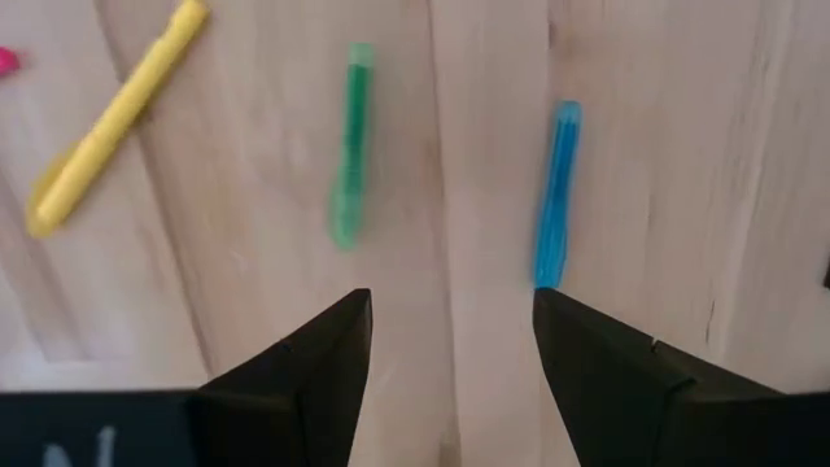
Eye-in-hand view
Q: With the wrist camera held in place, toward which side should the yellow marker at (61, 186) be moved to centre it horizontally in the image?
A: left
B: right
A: B
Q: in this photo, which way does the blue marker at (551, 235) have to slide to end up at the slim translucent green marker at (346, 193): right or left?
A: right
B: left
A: B
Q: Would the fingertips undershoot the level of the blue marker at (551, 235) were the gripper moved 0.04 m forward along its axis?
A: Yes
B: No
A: A
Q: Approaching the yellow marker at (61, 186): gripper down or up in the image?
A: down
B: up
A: B
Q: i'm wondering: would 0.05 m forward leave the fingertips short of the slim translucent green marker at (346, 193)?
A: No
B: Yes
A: B
